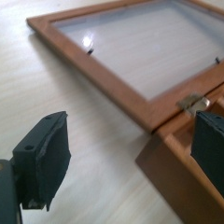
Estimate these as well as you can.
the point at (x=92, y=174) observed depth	16 centimetres
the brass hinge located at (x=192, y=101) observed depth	15 centimetres
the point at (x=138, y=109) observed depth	14 centimetres
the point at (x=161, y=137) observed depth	12 centimetres
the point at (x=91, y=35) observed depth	25 centimetres
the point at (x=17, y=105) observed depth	18 centimetres
